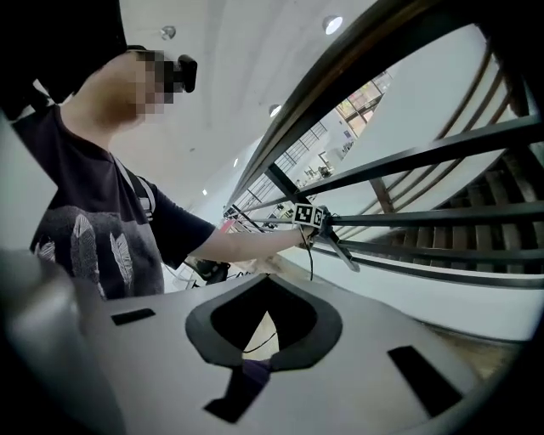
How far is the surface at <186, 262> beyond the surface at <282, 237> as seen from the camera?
The surface at <186, 262> sits deeper in the scene than the surface at <282, 237>, by 136.3 centimetres.
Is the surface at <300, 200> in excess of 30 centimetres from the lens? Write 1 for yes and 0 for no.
1
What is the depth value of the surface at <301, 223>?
Looking through the camera, the surface at <301, 223> is about 39.4 centimetres away.
